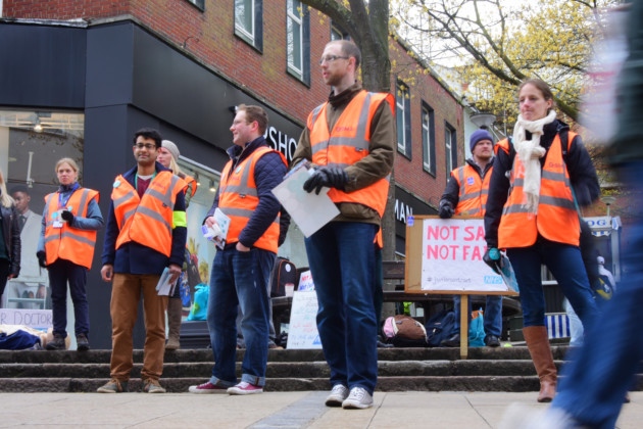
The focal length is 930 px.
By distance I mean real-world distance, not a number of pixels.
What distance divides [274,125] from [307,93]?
2.58 m

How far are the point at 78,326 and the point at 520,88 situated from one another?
5482 mm

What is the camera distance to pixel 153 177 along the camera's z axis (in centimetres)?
776

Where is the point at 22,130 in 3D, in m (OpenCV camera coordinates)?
(-4.40, -1.24, 13.67)

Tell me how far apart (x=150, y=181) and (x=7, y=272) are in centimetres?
320

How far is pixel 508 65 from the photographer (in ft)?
64.7

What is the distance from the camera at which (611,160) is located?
2.54 metres

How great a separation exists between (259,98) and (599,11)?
1504 centimetres

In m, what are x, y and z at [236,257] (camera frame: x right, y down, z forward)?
(-0.61, 0.31, 6.69)

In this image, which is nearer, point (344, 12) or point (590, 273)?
point (590, 273)

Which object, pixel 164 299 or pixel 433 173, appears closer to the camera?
pixel 164 299

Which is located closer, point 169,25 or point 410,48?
point 169,25

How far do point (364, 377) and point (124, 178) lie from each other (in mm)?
3374

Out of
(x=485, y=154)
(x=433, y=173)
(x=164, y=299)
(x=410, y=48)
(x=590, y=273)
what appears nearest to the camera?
(x=590, y=273)

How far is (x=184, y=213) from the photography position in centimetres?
779

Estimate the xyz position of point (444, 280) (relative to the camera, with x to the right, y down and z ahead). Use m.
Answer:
(1.15, 0.61, 8.67)

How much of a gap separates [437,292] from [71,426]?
183 inches

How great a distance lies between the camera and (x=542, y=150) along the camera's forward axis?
5.79m

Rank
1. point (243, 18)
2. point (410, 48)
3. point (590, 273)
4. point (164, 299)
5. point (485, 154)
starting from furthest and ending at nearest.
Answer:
point (410, 48), point (243, 18), point (485, 154), point (164, 299), point (590, 273)

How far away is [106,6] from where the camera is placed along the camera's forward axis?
45.3 feet

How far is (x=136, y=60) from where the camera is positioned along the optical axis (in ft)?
44.4

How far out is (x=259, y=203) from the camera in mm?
6707

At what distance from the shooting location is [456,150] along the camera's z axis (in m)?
33.3
